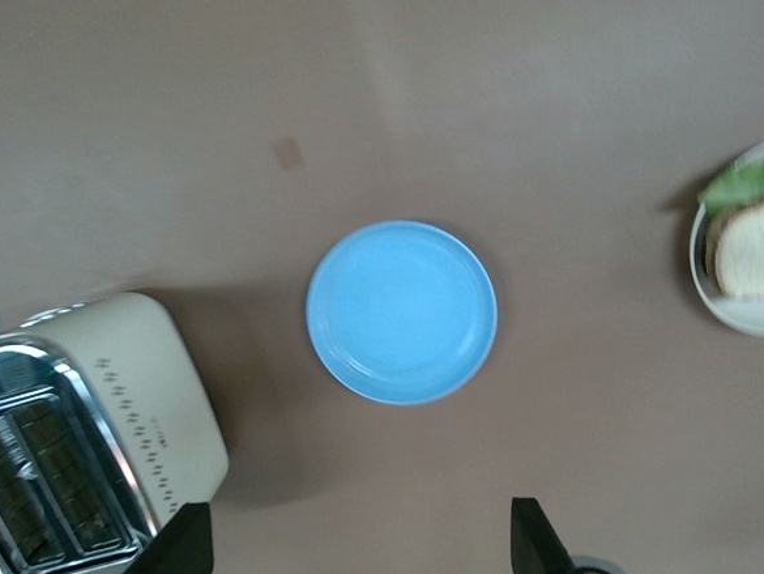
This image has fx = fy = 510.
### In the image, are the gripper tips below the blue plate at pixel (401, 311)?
Yes

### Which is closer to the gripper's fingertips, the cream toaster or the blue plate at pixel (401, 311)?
Nearer: the cream toaster

